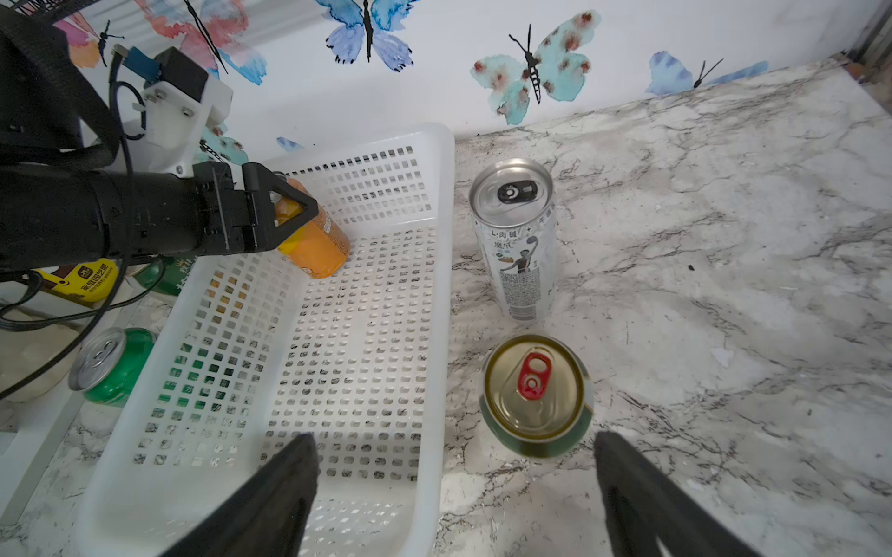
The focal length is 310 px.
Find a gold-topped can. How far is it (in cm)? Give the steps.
Position in the image: (533, 395)
Endpoints: (482, 390), (593, 403)
Span in pixels = sqrt((593 - 482)^2 + (403 - 390)^2) = 112 px
True span ≈ 5.8 cm
Distance = focal length * true span / span in pixels = 310 * 5.8 / 112 = 16.1 cm
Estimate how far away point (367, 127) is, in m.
0.478
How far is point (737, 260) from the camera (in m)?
0.282
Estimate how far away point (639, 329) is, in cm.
27.6
